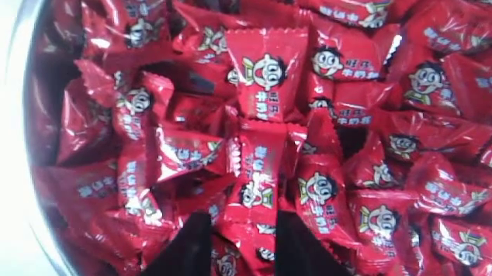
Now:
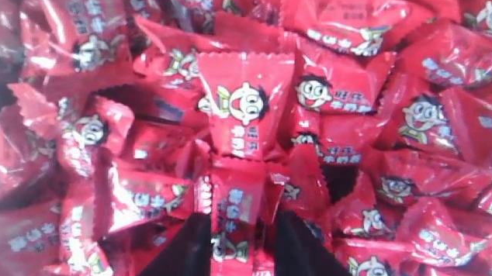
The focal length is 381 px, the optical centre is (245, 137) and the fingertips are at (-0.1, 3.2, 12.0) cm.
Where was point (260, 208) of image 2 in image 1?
[282, 162]
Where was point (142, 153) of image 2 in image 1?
[181, 118]
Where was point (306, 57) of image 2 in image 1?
[319, 31]
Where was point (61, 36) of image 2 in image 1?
[116, 20]
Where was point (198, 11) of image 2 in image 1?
out of view
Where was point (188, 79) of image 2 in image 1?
[218, 53]
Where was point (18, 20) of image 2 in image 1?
[79, 8]
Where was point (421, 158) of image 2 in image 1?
[425, 118]
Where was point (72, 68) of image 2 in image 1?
[125, 46]
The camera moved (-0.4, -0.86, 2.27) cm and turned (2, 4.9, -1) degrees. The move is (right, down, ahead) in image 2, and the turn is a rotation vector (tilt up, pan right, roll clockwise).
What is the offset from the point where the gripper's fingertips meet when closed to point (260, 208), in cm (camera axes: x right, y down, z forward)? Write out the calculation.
Match in image 1: (282, 162)
Lens distortion: small
Without the rotation = (282, 162) rotated by (-2, -4.9, 1) degrees = (249, 176)
Shift in y = 176 - 208 = -32 px
Pixels from centre = 176 - 137 = 39 px
Depth = (focal length * move down - pixels from centre * move ahead) / shift = (381 * (-0.86) - 39 * 2.27) / (-32) = (-327.66 - 88.53) / (-32) = -416.19 / (-32) = 13.0 cm
Right of the camera = (x - centre x) * depth / focal length = (260 - 245) * 13.0 / 381 = 0.5 cm
Down from the camera = (y - centre y) * depth / focal length = (208 - 137) * 13.0 / 381 = 2.4 cm
Offset = (right, down, depth) - fingertips = (0.5, 2.4, 13.0) - (-0.1, 3.2, 12.0) = (0.6, -0.8, 1.0) cm
Between the fingers? maybe
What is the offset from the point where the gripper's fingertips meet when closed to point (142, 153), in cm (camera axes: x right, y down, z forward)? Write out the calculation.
Match in image 1: (181, 118)
Lens distortion: small
Without the rotation = (181, 118) rotated by (-2, -4.9, 1) degrees = (147, 130)
Shift in y = 130 - 153 = -23 px
Pixels from centre = 130 - 137 = -7 px
Depth = (focal length * move down - pixels from centre * move ahead) / shift = (381 * (-0.86) - (-7) * 2.27) / (-23) = (-327.66 - (-15.89)) / (-23) = -311.77 / (-23) = 13.6 cm
Right of the camera = (x - centre x) * depth / focal length = (142 - 245) * 13.6 / 381 = -3.7 cm
Down from the camera = (y - centre y) * depth / focal length = (153 - 137) * 13.6 / 381 = 0.6 cm
Offset = (right, down, depth) - fingertips = (-3.7, 0.6, 13.6) - (-0.1, 3.2, 12.0) = (-3.6, -2.6, 1.6) cm
Between the fingers? no
